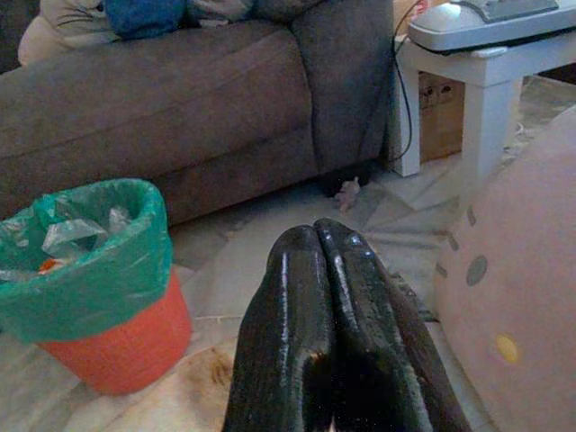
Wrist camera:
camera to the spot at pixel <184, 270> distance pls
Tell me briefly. The depth at the spot at pixel <184, 270> is 0.846m.
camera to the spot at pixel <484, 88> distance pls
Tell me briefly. The depth at the spot at pixel <484, 88> is 0.586m.
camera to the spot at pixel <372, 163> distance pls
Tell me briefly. The depth at the spot at pixel <372, 163> is 0.970m.
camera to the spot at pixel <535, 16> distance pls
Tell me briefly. The depth at the spot at pixel <535, 16> is 0.541m.
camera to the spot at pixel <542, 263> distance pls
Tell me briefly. The depth at the spot at pixel <542, 263> is 0.383m.
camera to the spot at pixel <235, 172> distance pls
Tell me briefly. The depth at the spot at pixel <235, 172> is 0.836m.
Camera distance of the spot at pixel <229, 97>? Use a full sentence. Measured from the camera, the spot at pixel <229, 97> is 0.724m away.
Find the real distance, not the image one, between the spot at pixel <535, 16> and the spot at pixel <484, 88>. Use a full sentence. A straight line from the spot at pixel <535, 16> to the spot at pixel <484, 88> would be 0.113m long.
